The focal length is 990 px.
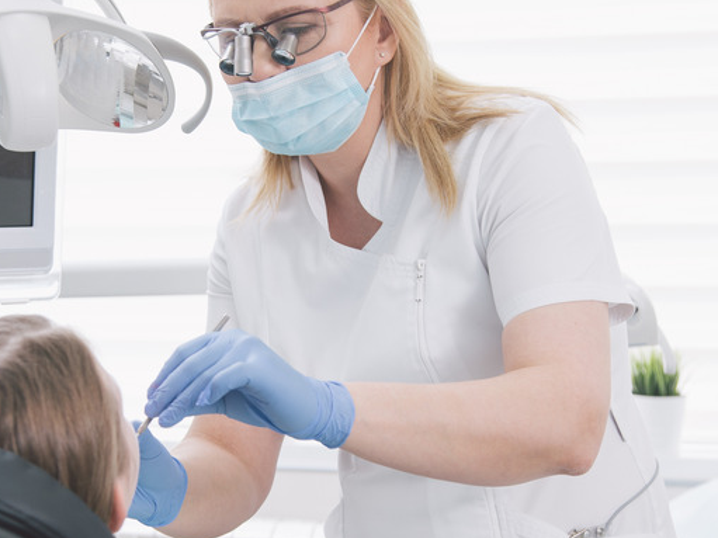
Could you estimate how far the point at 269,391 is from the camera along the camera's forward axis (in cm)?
102

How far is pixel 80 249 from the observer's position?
2579mm

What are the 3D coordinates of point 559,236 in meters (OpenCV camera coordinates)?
(0.24, -0.04, 1.16)

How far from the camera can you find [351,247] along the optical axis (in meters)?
1.38

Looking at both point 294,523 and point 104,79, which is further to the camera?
point 294,523

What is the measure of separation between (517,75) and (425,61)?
47.9 inches

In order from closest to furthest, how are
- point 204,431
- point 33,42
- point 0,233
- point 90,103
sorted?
point 33,42, point 90,103, point 0,233, point 204,431

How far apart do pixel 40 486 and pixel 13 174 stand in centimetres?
62

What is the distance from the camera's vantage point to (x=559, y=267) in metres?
1.15

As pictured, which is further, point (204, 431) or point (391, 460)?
point (204, 431)

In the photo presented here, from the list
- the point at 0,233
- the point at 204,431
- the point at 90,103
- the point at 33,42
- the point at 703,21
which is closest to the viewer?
the point at 33,42

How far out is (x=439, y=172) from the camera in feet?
4.23

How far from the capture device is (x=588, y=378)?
3.70 ft

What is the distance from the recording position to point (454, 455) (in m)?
1.08

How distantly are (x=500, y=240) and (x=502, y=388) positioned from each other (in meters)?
0.20

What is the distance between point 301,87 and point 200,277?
44cm

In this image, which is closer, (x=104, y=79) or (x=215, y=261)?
(x=104, y=79)

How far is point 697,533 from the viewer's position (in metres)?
1.98

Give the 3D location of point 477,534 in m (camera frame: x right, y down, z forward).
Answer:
(0.15, 0.34, 1.27)

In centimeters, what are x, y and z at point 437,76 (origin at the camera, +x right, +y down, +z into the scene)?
(11, -27, 139)

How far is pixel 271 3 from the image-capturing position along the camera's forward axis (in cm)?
123

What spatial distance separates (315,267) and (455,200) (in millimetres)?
234

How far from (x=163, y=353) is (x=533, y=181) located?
5.34 ft
